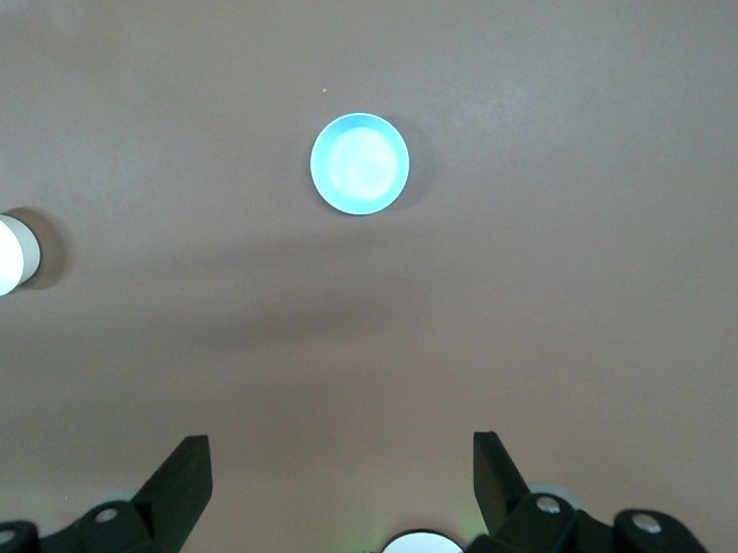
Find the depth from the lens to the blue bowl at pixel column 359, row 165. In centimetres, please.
57.2
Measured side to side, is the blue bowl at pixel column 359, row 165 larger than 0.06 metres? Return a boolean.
True
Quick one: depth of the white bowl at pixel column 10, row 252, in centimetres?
58.2
